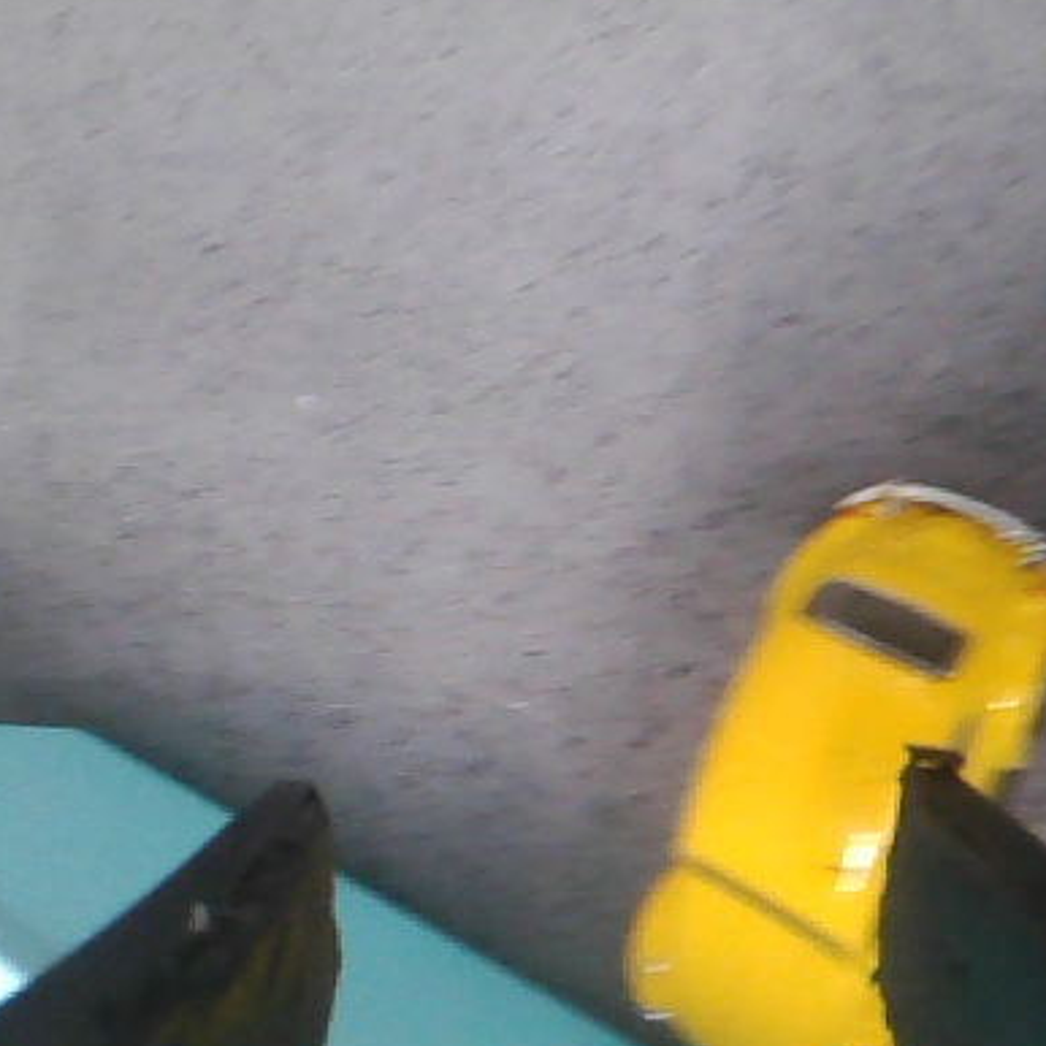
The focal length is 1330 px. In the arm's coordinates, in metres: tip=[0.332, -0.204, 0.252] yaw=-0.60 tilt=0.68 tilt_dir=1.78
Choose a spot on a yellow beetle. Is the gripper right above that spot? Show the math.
Yellow beetle: pixel (914, 624)
Where the gripper would land: (955, 822)
Gap right in the image ≈ 0.001 m
Gap up in the image ≈ 0.032 m
Image right, in the arm's axes = (cos(yaw), sin(yaw)) = (cos(-0.60), sin(-0.60)) = (0.825, -0.565)
Image up, in the arm's axes = (-sin(yaw), cos(yaw)) = (0.565, 0.825)
Move = gap right × image right + gap up × image up = 0.001 × (0.825, -0.565) + 0.032 × (0.565, 0.825) = (0.019, 0.026) m
New position = tip + move = (0.332, -0.204) + (0.019, 0.026) = (0.351, -0.178) m
Distance to move = √(0.019² + 0.026²) = 0.032 m
Lined up (within 0.02 m)? 0.032 ≥ 0.02, so no
